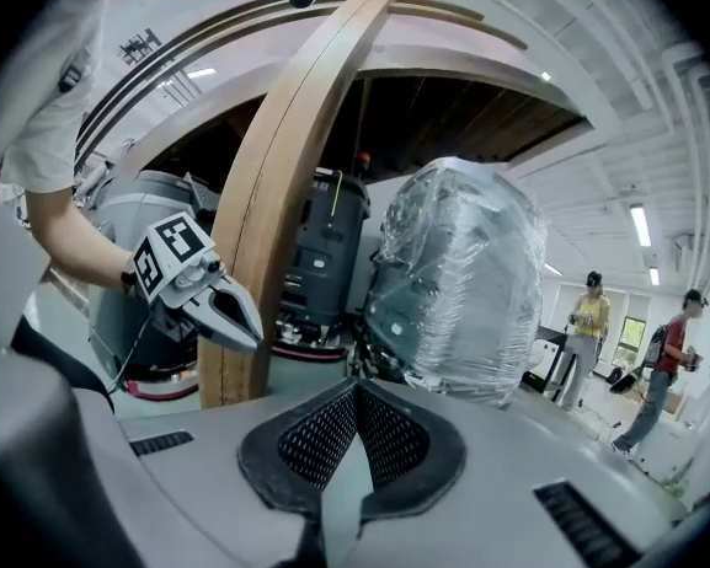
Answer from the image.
Q1. What's the depth of the point at <442, 385> in this frame?
A1. 21.1 inches.

Q2. Does the camera see the point at <486, 316> at a greater distance than the point at <307, 255>? (Y/N)
A2. N.

Q3. Identify the one closer to the camera: the point at <350, 344> or the point at <195, 312>.
A3. The point at <195, 312>.

Q4. I need the actual distance from the point at <195, 312> to the point at <350, 344>, not the on-screen one.
A4. 42.1 inches.

Q5. Along the viewing direction, how far away is the point at <481, 344>?
A5. 20.7 inches.

Q6. I want to know how far the point at <379, 219> is from the camera.
A6. 68.9 inches.

Q7. how far apart the point at <442, 385> and the point at <307, 255>
A7. 33.0 inches.

